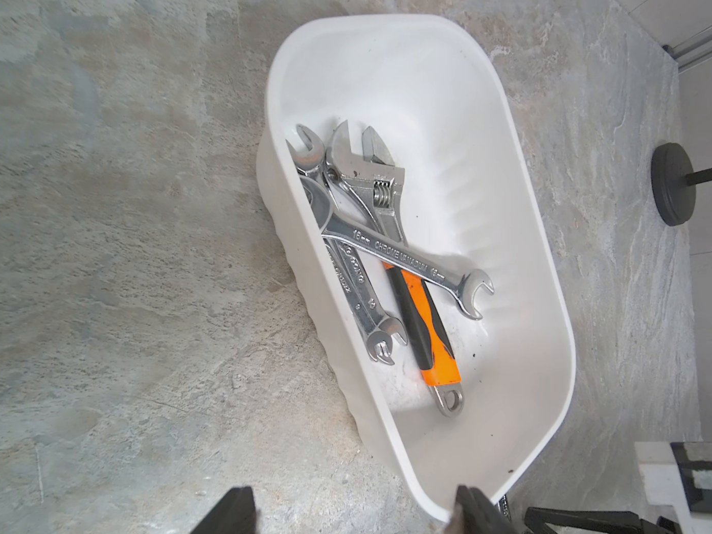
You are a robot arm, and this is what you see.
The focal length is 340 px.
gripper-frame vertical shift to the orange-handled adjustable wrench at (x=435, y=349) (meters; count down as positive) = 0.046
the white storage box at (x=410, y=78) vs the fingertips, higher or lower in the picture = higher
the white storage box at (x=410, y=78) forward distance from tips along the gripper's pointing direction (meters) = 0.187
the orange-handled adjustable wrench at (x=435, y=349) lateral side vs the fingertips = right
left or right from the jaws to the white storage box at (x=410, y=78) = right
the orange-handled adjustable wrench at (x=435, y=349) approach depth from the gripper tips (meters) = 0.132
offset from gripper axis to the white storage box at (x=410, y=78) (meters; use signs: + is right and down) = [0.032, -0.107]
